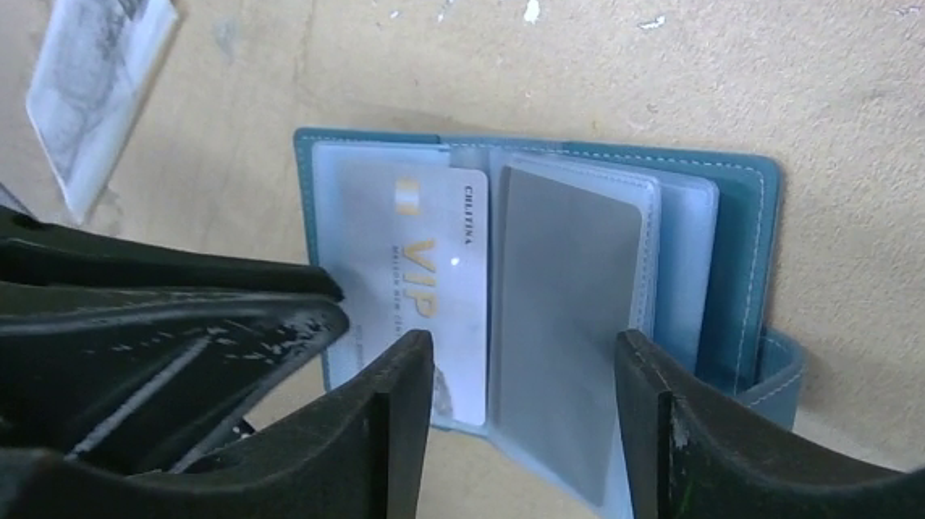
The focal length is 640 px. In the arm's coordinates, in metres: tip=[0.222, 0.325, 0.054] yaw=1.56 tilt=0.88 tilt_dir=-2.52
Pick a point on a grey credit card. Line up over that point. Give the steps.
Grey credit card: at (566, 278)
Going straight down, the gripper lands at: (577, 318)
Error right in the image ~ -0.004 m
Error up in the image ~ 0.010 m
Image right, in the arm's axes = (cos(yaw), sin(yaw)) = (cos(1.56), sin(1.56)) = (0.011, 1.000)
Image up, in the arm's axes = (-sin(yaw), cos(yaw)) = (-1.000, 0.011)
Move = error right * image right + error up * image up = -0.004 * (0.011, 1.000) + 0.010 * (-1.000, 0.011) = (-0.010, -0.004) m
New position = tip + move = (0.222, 0.325) + (-0.010, -0.004) = (0.212, 0.321) m
Length of the move = sqrt((-0.010)**2 + (-0.004)**2) = 0.011 m
Already lined up (within 0.02 m)? 0.011 < 0.02, so yes
